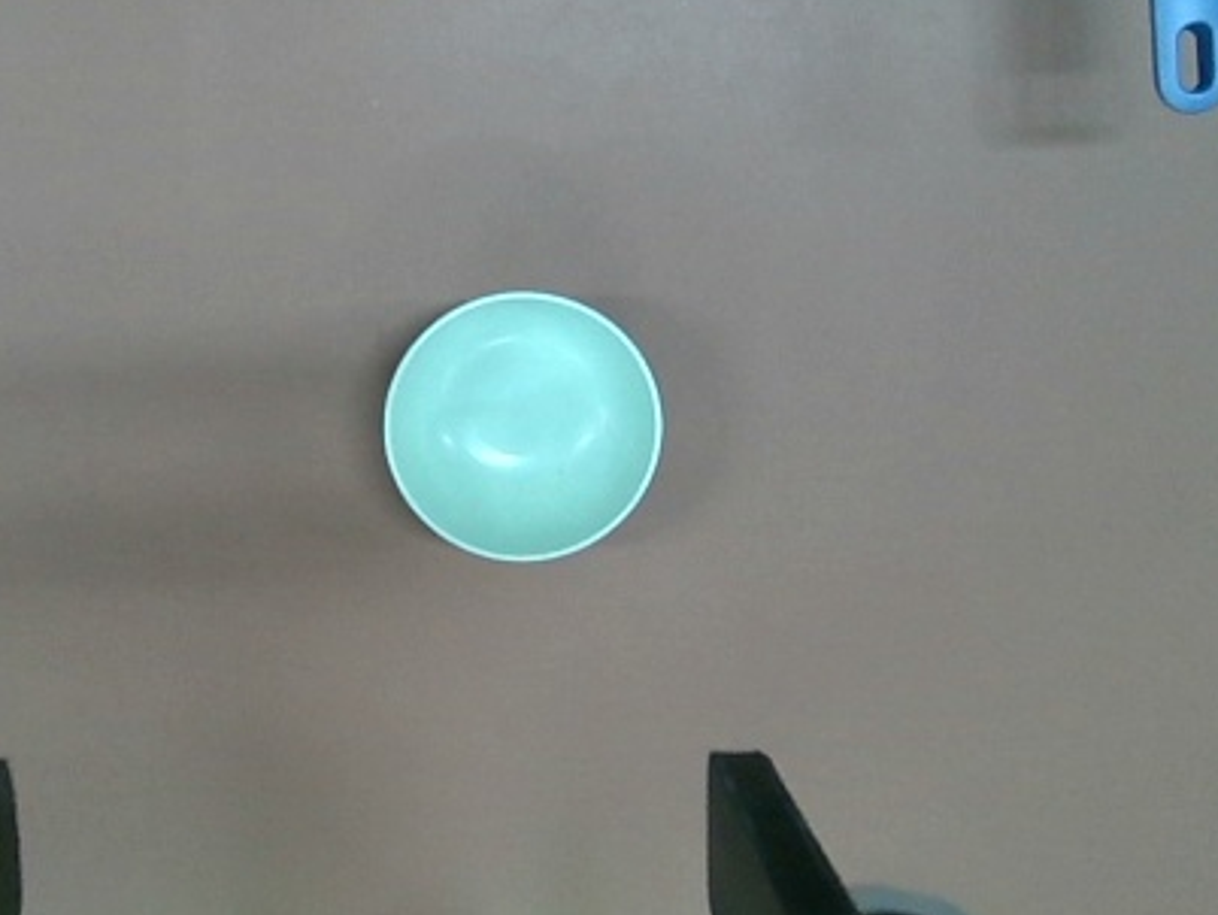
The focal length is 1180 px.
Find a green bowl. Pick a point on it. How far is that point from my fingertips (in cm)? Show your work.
Where the fingertips would meet: pixel (363, 777), depth ~ 16.4 cm
Green bowl: pixel (525, 407), depth ~ 61.3 cm
Forward = object depth - fingertip depth = 61.3 - 16.4 = 44.9 cm
Right of the fingertips ~ 5.5 cm
Down from the fingertips ~ -3.0 cm
Distance = sqrt(forward**2 + right**2 + down**2) = sqrt(44.9**2 + 5.5**2 + (-3.0)**2) = 45.3 cm
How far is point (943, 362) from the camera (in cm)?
60.6
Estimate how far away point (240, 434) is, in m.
0.631
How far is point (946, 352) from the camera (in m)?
0.605
